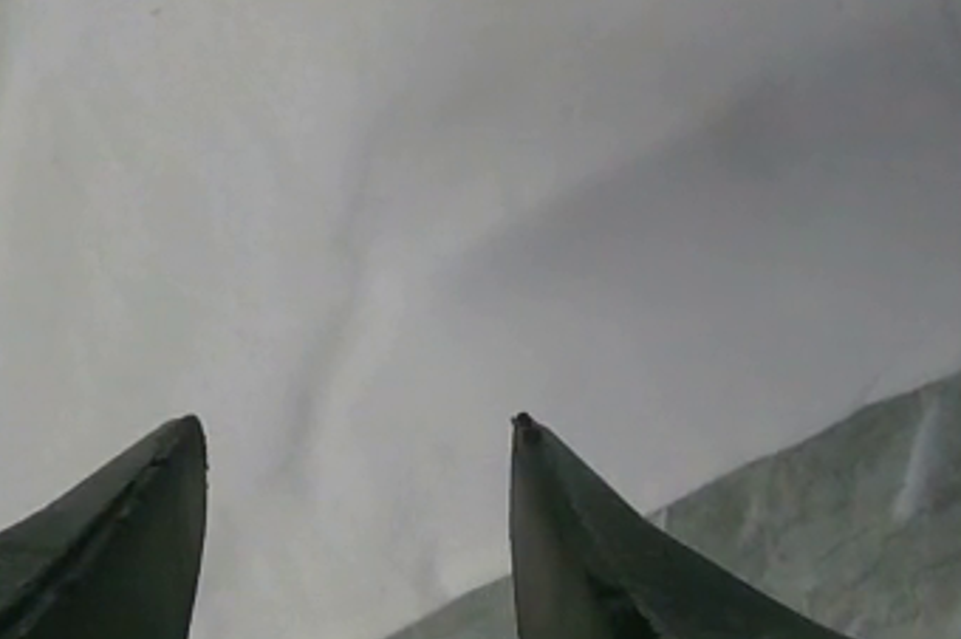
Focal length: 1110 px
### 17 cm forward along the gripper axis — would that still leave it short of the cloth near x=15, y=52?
nope

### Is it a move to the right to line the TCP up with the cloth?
nope

